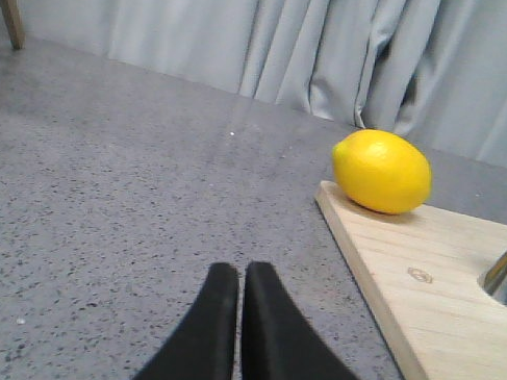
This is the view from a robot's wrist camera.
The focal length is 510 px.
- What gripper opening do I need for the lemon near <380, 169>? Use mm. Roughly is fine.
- approximately 75 millimetres
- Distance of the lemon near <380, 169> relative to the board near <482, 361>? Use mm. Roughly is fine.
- approximately 156 millimetres
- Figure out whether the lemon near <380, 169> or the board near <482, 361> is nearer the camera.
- the board
